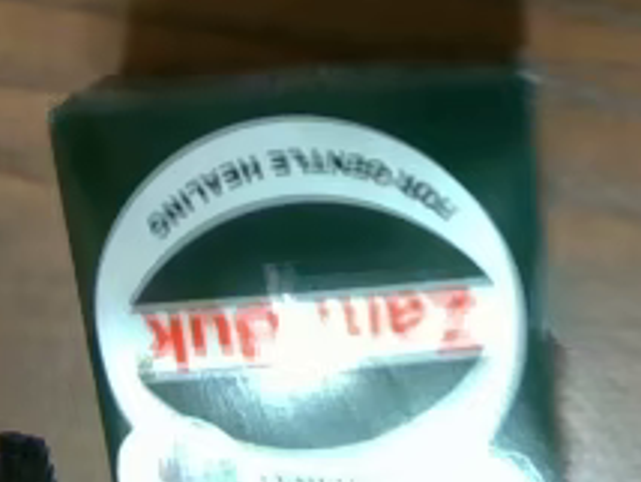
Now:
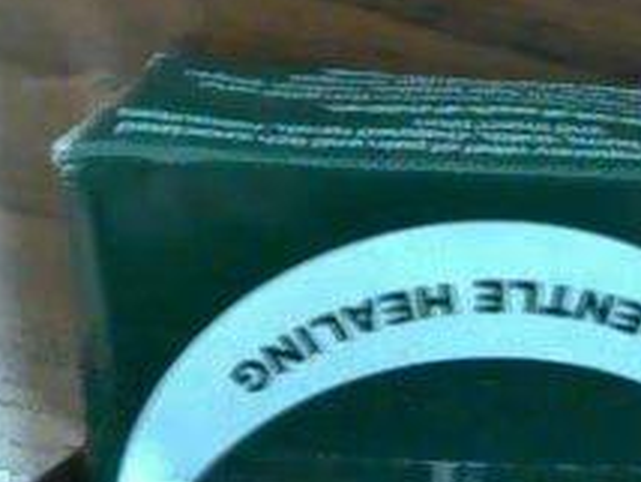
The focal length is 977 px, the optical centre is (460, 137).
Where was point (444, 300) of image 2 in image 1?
[256, 170]
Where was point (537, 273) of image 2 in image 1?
[301, 145]
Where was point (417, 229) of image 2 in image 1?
[232, 126]
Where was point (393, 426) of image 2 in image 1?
[231, 256]
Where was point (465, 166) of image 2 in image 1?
[253, 101]
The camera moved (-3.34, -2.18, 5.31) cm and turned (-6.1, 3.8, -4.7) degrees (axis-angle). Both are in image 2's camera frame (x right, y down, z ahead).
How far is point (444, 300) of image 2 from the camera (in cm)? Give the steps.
In image 1: (256, 170)
Lens distortion: small
Corrected for the turn = (256, 170) rotated by (6.1, -3.8, 4.7) degrees = (189, 46)
Parallax in x = 189 - 444 = -255 px
Pixels from centre = 189 - 460 = -271 px
Depth = (focal length * move right - pixels from centre * move ahead) / parallax = (977 * (-3.34) - (-271) * 5.31) / (-255) = (-3263.18 - (-1439.01)) / (-255) = -1824.17 / (-255) = 7.2 cm
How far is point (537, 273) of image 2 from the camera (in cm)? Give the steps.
In image 1: (301, 145)
Lens distortion: small
Corrected for the turn = (301, 145) rotated by (6.1, -3.8, 4.7) degrees = (237, 24)
Parallax in x = 237 - 537 = -300 px
Pixels from centre = 237 - 460 = -223 px
Depth = (focal length * move right - pixels from centre * move ahead) / parallax = (977 * (-3.34) - (-223) * 5.31) / (-300) = (-3263.18 - (-1184.13)) / (-300) = -2079.05 / (-300) = 6.9 cm
